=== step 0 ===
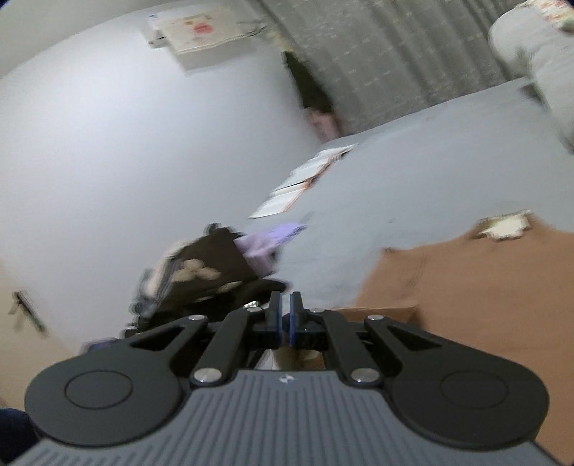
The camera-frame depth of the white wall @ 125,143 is 1.6 m.
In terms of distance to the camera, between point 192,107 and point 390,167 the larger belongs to point 192,107.
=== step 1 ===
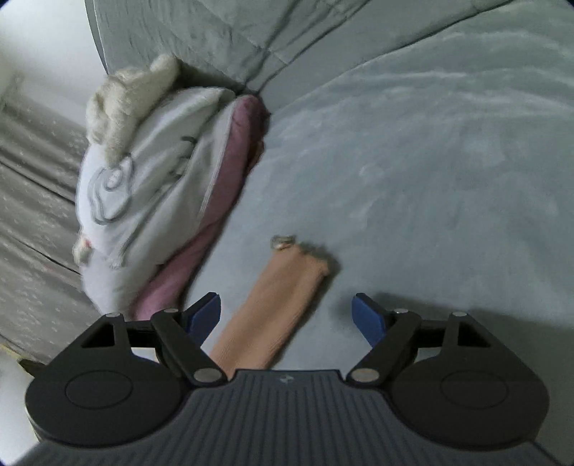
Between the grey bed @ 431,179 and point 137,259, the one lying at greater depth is point 137,259.
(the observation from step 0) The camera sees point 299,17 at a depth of 2.0 m.
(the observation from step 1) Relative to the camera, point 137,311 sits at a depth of 0.4 m.
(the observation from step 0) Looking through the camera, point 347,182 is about 1.0 m away.
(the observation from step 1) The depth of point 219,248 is 0.4 m.
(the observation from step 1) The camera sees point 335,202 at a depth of 0.2 m.
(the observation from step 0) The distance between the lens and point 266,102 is 2.3 m.
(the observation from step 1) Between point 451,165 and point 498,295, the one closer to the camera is point 498,295.
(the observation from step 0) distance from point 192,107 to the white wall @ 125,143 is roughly 0.6 m
